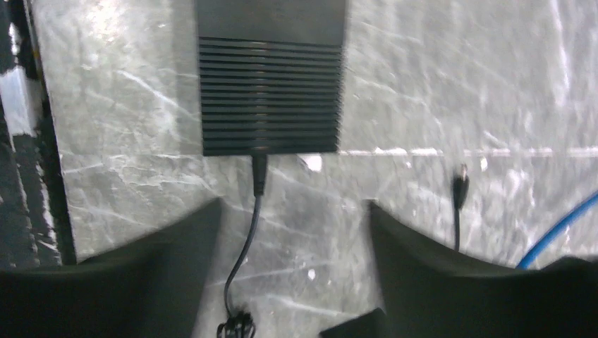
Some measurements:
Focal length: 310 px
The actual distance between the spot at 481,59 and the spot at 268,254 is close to 18.1 centimetres.
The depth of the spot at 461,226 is 22.7 centimetres.
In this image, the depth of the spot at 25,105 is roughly 13.7 centimetres.
